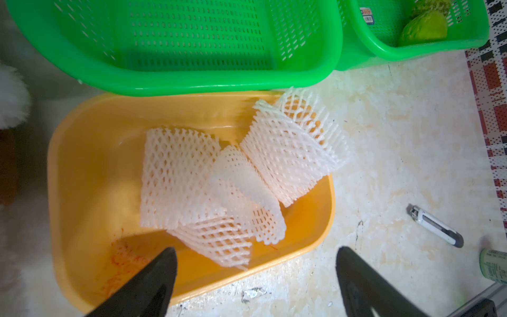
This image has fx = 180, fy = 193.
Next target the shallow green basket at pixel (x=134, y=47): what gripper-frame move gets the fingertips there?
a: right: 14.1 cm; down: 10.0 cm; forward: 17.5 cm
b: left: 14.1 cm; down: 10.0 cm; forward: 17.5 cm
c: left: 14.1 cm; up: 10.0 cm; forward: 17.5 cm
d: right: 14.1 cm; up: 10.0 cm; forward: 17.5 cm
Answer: c
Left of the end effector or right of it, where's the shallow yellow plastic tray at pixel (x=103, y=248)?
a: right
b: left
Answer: b
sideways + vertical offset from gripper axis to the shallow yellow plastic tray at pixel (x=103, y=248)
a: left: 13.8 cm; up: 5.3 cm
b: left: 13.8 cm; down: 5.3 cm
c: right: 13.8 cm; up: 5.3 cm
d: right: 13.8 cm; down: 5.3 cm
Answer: b
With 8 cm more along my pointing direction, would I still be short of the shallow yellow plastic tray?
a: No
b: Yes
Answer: a
